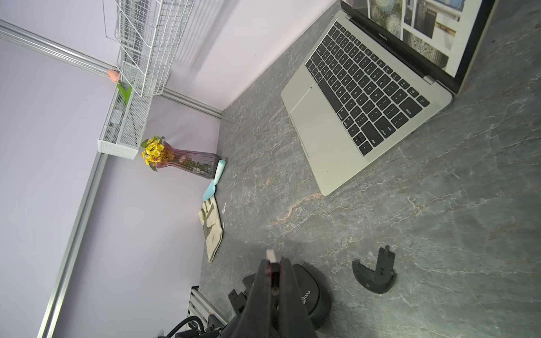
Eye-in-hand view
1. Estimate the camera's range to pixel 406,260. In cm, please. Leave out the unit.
23.3
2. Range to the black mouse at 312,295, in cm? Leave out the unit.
28.9
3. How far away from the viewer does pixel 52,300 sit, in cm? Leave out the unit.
52.2
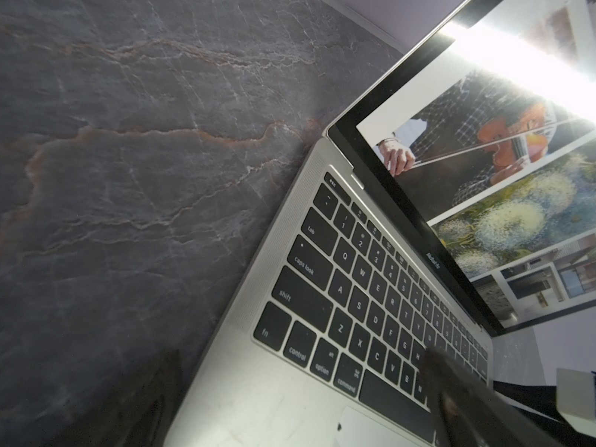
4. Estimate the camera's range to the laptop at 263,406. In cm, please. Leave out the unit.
11.1
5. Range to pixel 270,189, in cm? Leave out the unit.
14.1
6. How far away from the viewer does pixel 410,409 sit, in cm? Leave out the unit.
17.8
